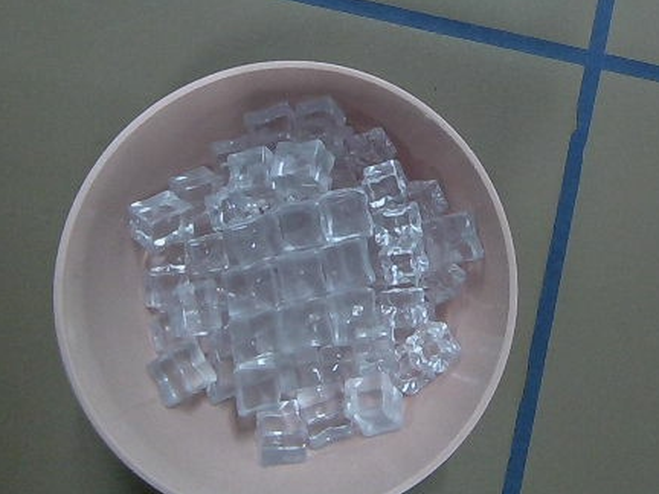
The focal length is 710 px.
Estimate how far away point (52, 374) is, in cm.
39.3
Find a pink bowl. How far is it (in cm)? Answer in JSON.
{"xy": [192, 452], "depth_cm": 33.3}
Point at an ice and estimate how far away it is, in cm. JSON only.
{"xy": [376, 403], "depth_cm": 35.2}
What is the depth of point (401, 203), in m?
0.356
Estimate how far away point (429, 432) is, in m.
0.330
